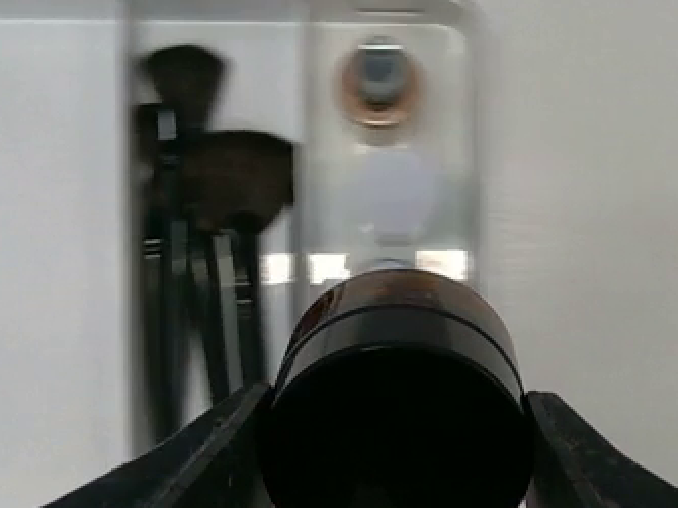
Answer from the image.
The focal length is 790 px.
### distance from camera to the surface at 395,37 (cm)? Format: JSON
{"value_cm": 39.3}

### How far away from the viewer does the surface at 45,114 sit (cm)? Format: JSON
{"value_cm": 40.0}

### please estimate depth for the surface at 262,49
(in cm) Format: JSON
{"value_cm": 39.6}

### Which is the far one, the surface at 573,304 or the surface at 494,343? Format: JSON
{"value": "surface at 573,304"}

### Estimate the true distance between the surface at 341,59 and the surface at 573,304. (in cm) Format: JSON
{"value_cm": 16.6}

